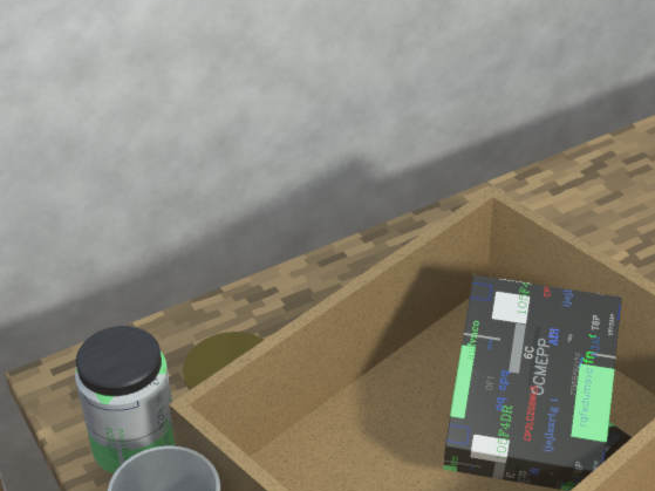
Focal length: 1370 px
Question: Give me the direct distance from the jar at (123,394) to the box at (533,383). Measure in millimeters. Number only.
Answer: 346

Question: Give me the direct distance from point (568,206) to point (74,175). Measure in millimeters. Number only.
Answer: 537

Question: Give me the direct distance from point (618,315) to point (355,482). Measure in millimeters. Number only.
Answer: 273

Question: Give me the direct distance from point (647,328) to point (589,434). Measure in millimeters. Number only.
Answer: 164

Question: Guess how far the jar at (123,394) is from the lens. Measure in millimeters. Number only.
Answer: 1162

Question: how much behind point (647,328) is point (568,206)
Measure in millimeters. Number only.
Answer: 244

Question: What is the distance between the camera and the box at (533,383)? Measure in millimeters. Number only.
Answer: 1151

